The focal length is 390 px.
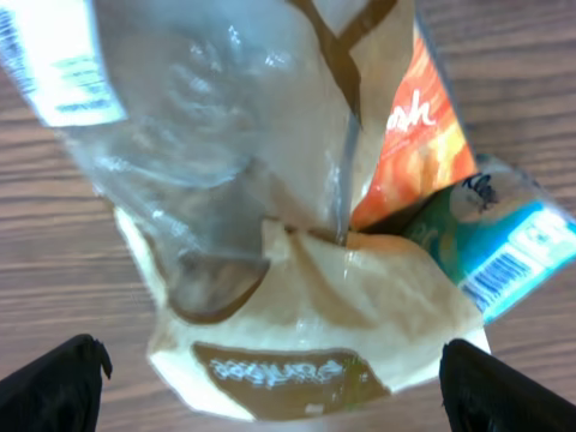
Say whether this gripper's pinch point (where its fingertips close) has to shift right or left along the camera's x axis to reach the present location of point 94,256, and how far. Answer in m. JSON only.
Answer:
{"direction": "left", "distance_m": 0.092}

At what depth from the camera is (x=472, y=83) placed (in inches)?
5.95

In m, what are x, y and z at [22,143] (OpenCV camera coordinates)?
(-0.111, -0.030, 0.159)

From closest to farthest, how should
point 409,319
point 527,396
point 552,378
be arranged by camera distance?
point 527,396 < point 409,319 < point 552,378

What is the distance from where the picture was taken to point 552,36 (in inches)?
5.65

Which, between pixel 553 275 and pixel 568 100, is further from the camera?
pixel 553 275

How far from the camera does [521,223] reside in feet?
0.424

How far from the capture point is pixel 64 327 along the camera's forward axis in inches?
8.22

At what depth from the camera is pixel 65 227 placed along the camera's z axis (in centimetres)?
17.9

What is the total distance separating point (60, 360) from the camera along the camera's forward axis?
0.077m

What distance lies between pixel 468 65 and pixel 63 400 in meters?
0.164

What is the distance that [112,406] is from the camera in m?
0.241

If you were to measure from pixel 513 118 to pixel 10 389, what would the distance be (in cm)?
18.0

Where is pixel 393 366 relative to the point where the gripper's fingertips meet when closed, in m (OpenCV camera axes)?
(0.037, 0.015, 0.034)

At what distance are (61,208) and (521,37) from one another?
0.660ft

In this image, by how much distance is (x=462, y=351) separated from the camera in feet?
0.284

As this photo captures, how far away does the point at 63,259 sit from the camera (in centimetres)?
18.7

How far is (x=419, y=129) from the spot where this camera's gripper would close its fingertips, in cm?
8.9

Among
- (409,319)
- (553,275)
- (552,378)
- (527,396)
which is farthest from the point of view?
(552,378)

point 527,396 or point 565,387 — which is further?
point 565,387

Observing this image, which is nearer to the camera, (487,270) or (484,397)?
(484,397)

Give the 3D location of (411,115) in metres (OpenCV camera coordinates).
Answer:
(0.041, -0.034, 0.131)

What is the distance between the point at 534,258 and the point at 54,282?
0.212 meters

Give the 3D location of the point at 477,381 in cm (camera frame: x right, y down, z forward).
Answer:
(3.8, 3.4, 8.0)

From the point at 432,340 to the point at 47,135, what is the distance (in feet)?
0.548

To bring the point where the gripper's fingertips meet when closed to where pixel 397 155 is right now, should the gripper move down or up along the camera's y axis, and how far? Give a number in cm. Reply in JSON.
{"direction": "up", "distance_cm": 5.6}
